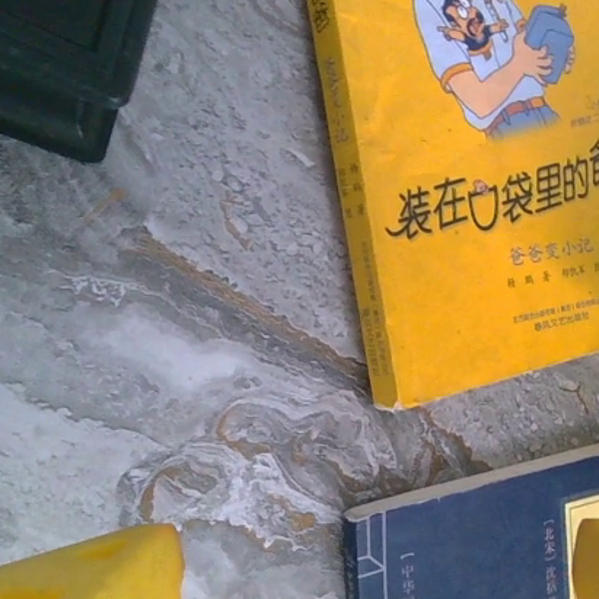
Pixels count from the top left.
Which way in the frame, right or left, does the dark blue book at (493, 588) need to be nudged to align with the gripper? left
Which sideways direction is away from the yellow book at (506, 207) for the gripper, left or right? left
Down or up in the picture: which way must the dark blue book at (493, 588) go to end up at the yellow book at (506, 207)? up
